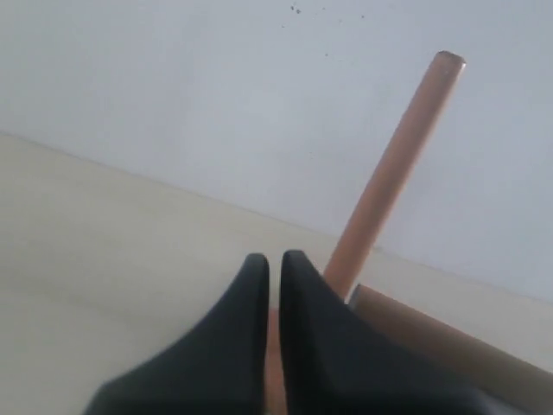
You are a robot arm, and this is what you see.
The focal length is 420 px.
Input: Does the spot at (15, 122) fall at a range of less than 900 mm from the camera? Return a boolean.
Output: true
Input: Quick one: depth of the spot at (426, 124)? Reply in plain English.
Output: About 338 mm.
Input: I need to know which of the spot at (115, 204) and the spot at (225, 285) is farther from the camera. Reply in plain English.
Output: The spot at (115, 204) is farther.
